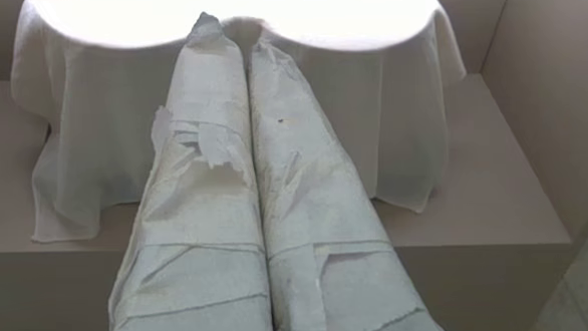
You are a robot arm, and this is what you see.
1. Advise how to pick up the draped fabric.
Pinch a loose hanging edge gently and lift slowly so it doesn't snag on the torn wrapping of the fingers.
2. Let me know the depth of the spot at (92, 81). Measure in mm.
Roughly 749 millimeters.
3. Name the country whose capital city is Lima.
Lima is the capital of Peru.
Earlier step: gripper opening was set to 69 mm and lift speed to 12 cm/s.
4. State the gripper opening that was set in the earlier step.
The gripper opening was set to 69 mm.
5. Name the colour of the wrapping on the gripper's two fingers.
Off-white
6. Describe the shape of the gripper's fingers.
Long and tapering towards the tips
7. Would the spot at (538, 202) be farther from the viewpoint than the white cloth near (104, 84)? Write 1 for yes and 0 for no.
1
